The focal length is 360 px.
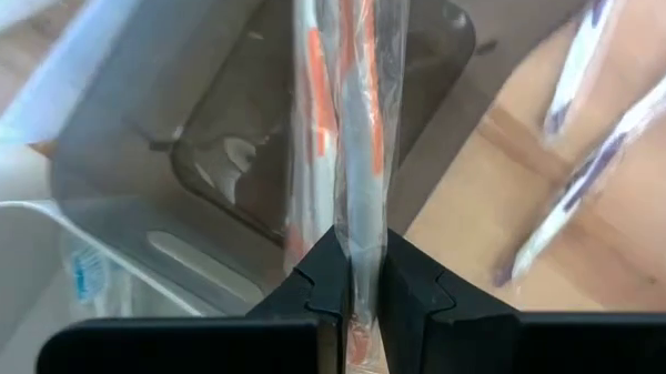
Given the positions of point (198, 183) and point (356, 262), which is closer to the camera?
point (356, 262)

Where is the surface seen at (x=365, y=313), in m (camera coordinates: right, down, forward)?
(0.008, 0.031, 0.091)

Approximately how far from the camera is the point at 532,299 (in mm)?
231

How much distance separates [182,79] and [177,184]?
62mm

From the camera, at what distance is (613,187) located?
0.733 ft

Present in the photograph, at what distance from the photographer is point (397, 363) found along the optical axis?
7.8 centimetres

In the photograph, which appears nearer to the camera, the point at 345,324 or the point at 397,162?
the point at 345,324

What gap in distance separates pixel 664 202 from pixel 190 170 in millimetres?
294

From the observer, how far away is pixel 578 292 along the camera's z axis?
0.231 meters

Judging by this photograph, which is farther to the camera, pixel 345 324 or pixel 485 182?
pixel 485 182

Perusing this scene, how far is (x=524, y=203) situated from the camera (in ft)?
0.733

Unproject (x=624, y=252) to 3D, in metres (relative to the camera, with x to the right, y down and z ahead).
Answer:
(0.185, 0.042, 0.228)

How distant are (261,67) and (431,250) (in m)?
0.151

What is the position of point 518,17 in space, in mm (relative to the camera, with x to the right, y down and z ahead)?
(110, -100, 210)

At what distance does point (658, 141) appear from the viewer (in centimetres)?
22.0

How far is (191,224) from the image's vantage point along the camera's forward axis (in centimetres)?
22.0

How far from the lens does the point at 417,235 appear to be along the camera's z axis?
22.5cm

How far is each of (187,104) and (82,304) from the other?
11.7 cm

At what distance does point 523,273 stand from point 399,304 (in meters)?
0.189

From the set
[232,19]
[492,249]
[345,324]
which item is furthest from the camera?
[492,249]

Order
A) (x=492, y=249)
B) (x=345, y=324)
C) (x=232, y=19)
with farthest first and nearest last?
(x=492, y=249) > (x=232, y=19) > (x=345, y=324)

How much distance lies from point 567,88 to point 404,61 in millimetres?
96

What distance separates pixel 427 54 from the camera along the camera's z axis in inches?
8.29
